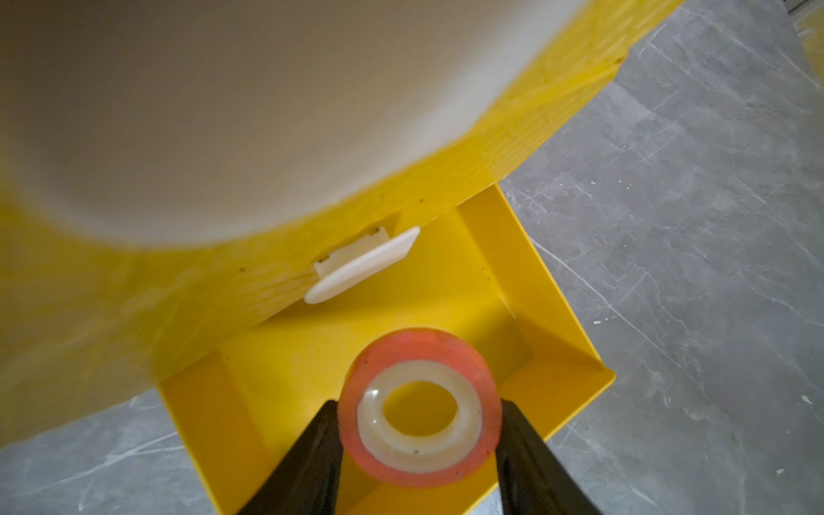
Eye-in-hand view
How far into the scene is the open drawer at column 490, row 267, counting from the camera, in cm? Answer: 21.7cm.
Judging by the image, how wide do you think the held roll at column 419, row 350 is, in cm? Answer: 5.0cm.
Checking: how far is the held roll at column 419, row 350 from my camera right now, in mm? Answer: 88mm.
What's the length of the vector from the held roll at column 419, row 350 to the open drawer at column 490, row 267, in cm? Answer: 14.2cm.
